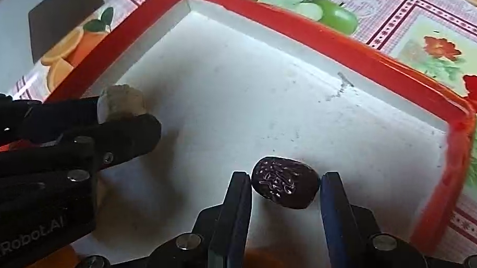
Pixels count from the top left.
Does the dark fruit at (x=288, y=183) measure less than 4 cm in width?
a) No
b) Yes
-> b
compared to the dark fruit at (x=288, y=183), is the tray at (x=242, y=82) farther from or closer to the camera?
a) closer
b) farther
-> b
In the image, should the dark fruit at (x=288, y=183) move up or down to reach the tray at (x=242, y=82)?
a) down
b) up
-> b
